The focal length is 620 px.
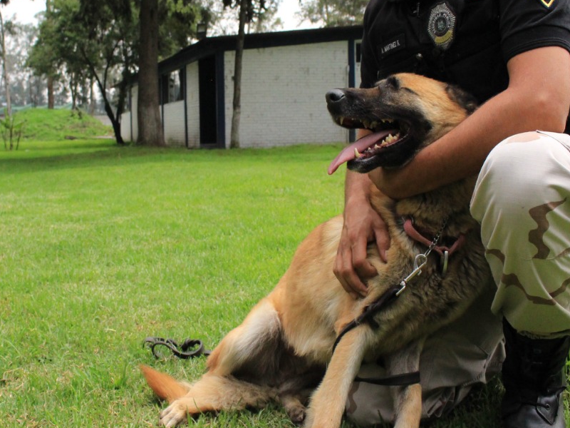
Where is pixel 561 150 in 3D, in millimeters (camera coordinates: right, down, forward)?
(699, -163, 1619)

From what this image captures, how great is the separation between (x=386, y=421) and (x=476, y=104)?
113cm

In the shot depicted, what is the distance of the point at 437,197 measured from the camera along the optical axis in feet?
6.78

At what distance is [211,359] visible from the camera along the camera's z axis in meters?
2.59

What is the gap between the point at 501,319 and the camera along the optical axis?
2269mm

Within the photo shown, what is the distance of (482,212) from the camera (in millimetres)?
1738

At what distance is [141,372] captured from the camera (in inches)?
103

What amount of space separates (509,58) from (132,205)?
6627 mm

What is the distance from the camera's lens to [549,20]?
1.86 meters

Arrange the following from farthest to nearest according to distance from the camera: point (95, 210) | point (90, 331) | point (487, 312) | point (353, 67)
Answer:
point (353, 67), point (95, 210), point (90, 331), point (487, 312)

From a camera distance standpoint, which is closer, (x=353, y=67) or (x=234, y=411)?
(x=234, y=411)

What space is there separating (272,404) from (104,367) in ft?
2.69

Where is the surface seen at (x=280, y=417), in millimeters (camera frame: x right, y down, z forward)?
(-22, 761, 2384)

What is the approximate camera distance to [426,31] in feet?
7.32

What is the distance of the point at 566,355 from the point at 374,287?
0.63 m

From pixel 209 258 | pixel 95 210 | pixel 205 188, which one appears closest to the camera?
pixel 209 258

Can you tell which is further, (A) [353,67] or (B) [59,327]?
(A) [353,67]

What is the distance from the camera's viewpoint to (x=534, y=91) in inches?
71.2

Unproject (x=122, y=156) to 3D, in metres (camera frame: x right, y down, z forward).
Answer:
(-4.70, -1.65, 17.47)

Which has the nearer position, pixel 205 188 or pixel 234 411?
pixel 234 411

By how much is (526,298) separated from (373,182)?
689 millimetres

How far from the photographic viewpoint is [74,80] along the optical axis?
3661cm

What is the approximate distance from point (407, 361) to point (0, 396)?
5.35ft
